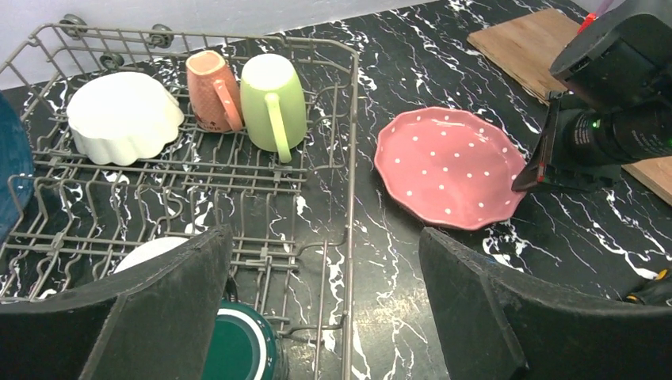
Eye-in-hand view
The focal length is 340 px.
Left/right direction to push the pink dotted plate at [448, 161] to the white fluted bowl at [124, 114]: left.
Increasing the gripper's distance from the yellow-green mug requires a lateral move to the right.
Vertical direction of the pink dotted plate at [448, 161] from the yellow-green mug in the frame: down
